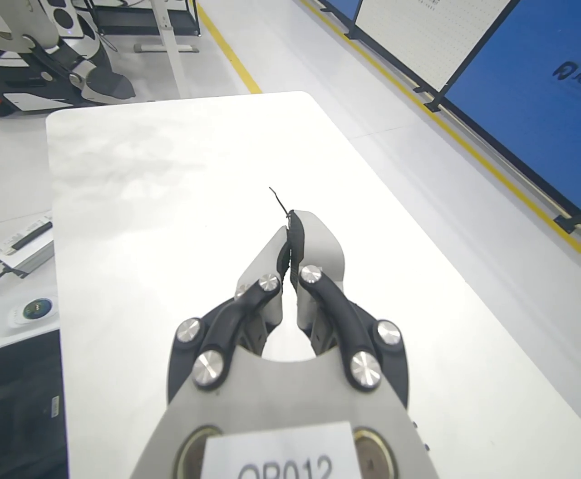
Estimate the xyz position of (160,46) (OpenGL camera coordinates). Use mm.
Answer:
(-1098, 1514, -1660)

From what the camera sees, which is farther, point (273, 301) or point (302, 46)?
point (302, 46)

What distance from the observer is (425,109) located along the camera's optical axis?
1934 mm

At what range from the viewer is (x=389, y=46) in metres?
2.13

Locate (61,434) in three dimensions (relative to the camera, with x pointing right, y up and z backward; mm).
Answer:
(-252, -223, -212)

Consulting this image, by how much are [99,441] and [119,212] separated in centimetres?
28.0

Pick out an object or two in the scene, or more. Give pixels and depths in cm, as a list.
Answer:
- counter (136, 181): 34.8 cm

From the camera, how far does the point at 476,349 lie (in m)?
0.32

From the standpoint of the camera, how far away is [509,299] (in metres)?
1.18

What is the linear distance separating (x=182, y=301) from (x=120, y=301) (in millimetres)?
76

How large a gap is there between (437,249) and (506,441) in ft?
0.93

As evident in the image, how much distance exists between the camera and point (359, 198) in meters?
0.43

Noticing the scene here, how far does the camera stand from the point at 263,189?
0.40m

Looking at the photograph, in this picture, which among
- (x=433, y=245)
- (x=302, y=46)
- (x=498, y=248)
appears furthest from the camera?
(x=302, y=46)

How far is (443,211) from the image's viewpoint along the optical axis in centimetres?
140.0

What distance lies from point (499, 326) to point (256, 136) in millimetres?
587

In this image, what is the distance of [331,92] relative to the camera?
5.908 feet

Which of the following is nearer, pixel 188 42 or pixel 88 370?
pixel 88 370
